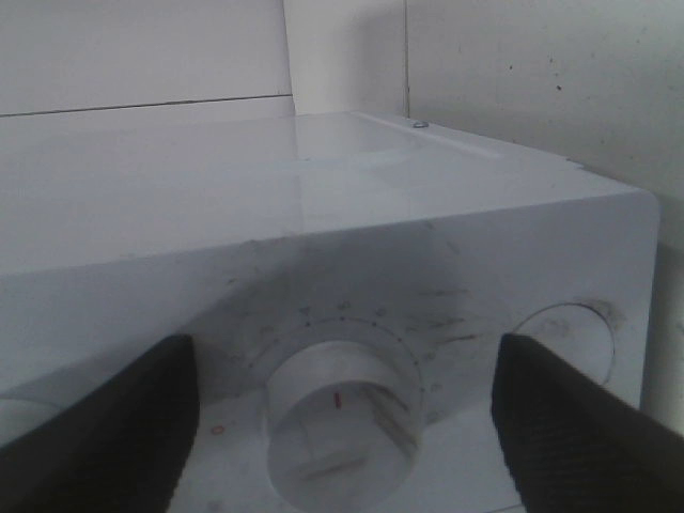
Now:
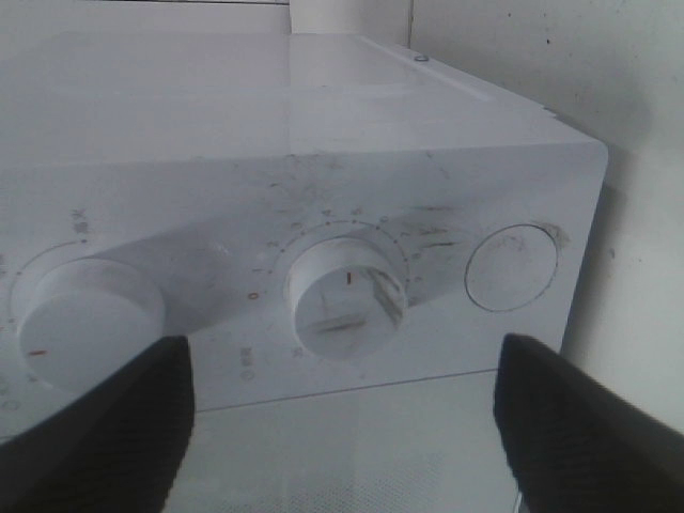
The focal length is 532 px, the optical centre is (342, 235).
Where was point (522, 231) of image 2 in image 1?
[563, 312]
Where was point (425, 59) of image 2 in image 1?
[425, 125]
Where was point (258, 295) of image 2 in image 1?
[223, 428]
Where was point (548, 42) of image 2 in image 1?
[559, 88]
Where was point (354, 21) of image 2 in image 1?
[352, 101]
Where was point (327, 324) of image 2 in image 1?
[315, 464]
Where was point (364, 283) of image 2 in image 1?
[360, 405]
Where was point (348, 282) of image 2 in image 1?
[337, 406]
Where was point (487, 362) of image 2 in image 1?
hidden
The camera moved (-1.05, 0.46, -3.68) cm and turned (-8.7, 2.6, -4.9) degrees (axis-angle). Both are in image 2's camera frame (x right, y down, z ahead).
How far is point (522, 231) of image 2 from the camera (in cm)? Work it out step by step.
Same point in image 1: (563, 312)
Lens distortion: small
Without the rotation = (563, 312) rotated by (8.7, -2.6, 4.9) degrees = (529, 247)
Shift in y = 247 - 231 = 16 px
Pixels from centre = 247 - 235 = 12 px
Depth = (focal length * move down - pixels from centre * move ahead) / shift = (532 * 0.46 - 12 * (-3.68)) / 16 = (244.72 - (-44.16)) / 16 = 288.88 / 16 = 18.1 cm
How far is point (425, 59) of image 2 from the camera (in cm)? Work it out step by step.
Same point in image 1: (425, 125)
Lens distortion: small
Without the rotation = (425, 125) rotated by (8.7, -2.6, 4.9) degrees = (416, 45)
Shift in y = 45 - 59 = -14 px
Pixels from centre = 45 - 235 = -190 px
Depth = (focal length * move down - pixels from centre * move ahead) / shift = (532 * 0.46 - (-190) * (-3.68)) / (-14) = (244.72 - 699.2) / (-14) = -454.48 / (-14) = 32.5 cm
